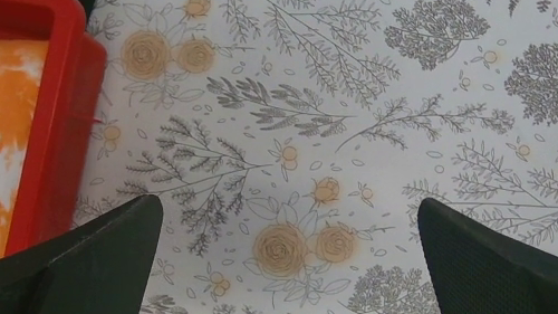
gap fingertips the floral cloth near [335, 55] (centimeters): 20.4
